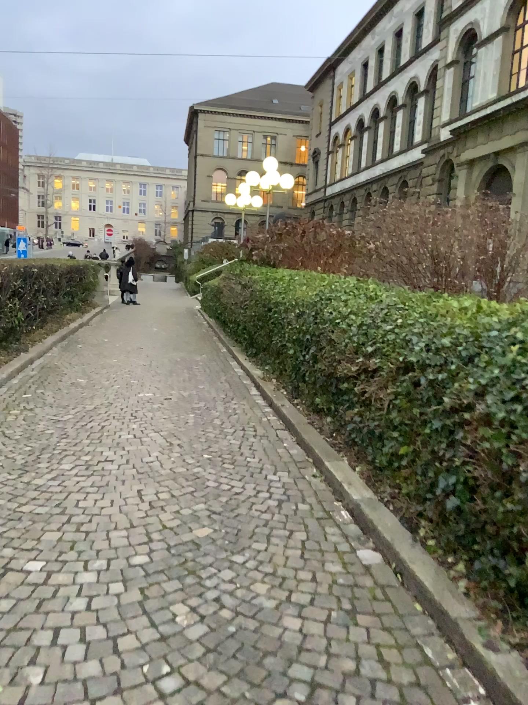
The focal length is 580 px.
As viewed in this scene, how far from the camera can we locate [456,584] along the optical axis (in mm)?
2674

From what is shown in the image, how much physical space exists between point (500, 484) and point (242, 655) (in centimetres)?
132

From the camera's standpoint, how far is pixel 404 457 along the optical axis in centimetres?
356

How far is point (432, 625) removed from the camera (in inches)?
95.4

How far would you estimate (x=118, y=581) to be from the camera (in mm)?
2658

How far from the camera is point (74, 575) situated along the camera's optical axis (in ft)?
8.82

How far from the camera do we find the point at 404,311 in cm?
455

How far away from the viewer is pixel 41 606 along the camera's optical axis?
96.7 inches

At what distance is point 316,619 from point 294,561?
0.49 metres

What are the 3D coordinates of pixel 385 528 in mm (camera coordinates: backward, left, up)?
(-3180, -667, -1005)

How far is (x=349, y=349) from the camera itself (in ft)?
16.3

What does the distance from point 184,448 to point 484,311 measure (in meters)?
2.44

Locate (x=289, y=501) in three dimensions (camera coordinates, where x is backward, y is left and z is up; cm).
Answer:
(-369, -16, -99)

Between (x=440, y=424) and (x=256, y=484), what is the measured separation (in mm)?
1343

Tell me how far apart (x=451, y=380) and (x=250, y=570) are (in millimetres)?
1530

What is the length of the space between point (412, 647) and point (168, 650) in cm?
95

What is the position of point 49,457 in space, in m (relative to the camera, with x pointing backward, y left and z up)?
(-4.30, 1.58, -0.83)

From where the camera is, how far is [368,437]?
4.20 metres
